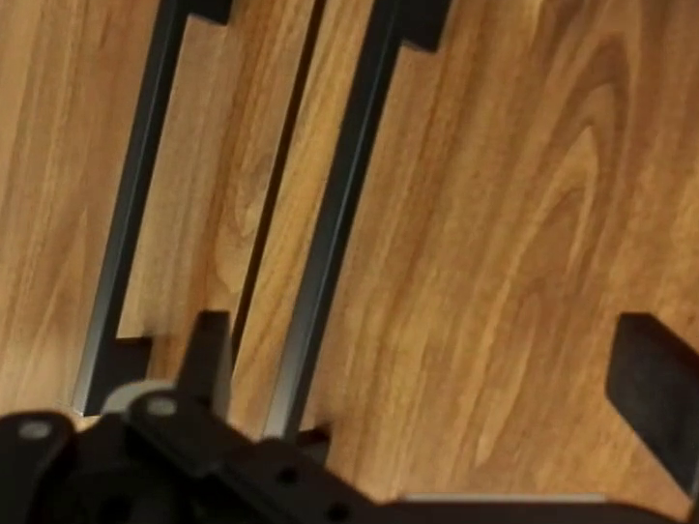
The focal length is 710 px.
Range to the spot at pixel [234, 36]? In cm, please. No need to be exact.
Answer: around 32 centimeters
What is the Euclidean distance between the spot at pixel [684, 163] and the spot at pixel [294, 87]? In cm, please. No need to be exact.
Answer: around 15 centimeters
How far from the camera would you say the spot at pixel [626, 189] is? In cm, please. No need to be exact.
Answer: around 23 centimeters
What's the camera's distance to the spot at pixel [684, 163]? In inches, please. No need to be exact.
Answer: around 9 inches
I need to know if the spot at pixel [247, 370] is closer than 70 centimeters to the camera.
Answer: yes
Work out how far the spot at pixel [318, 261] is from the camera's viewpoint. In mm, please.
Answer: around 250 millimeters
